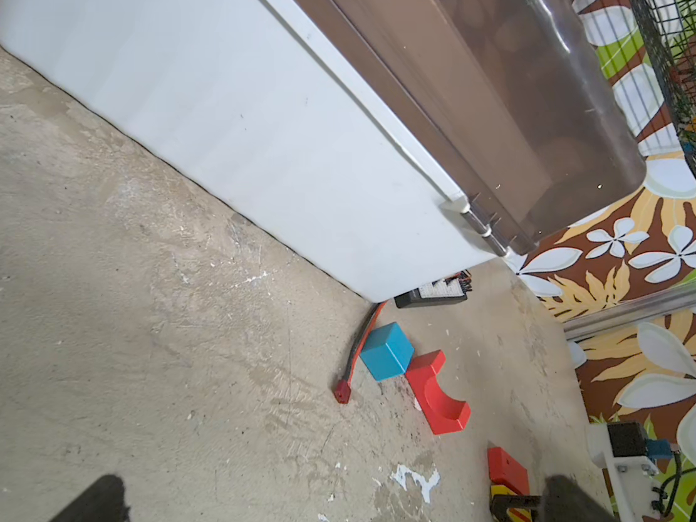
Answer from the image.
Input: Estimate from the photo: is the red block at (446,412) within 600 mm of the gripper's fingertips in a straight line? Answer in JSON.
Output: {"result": true}
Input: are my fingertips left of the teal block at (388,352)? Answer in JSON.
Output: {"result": true}
